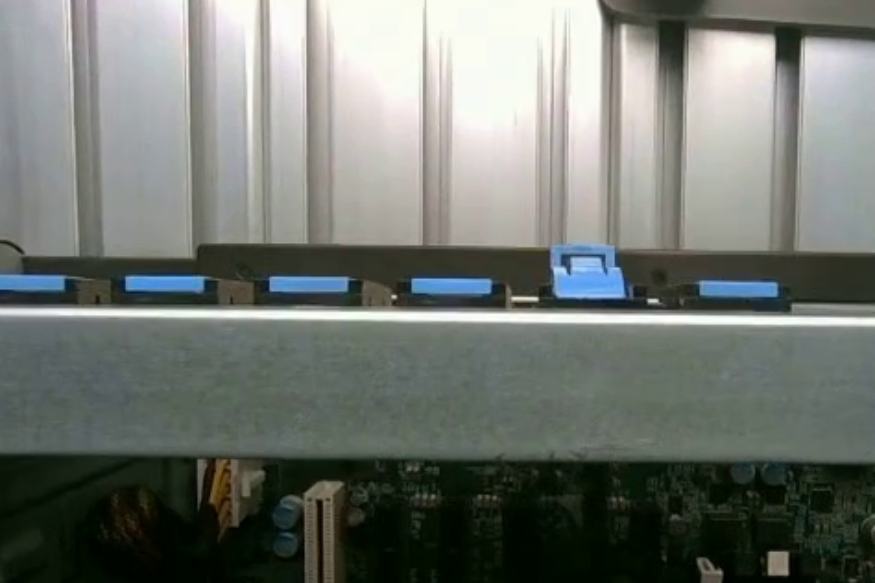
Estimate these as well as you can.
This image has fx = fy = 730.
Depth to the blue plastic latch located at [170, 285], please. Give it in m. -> Approximately 0.102 m.
